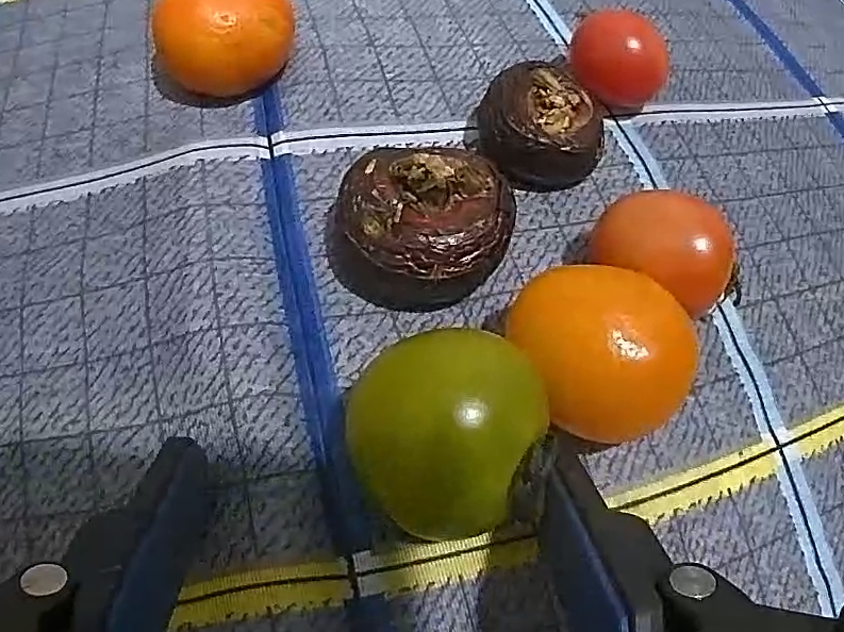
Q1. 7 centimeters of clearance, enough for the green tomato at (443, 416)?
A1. yes

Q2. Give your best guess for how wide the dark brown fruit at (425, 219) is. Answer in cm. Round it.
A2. Close to 4 centimeters.

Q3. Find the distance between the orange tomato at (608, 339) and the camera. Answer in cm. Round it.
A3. Depth: 11 centimeters.

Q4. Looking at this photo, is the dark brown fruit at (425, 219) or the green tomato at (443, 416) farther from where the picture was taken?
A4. The dark brown fruit, I'd say.

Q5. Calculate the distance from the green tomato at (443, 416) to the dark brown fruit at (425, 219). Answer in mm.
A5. Close to 49 millimeters.

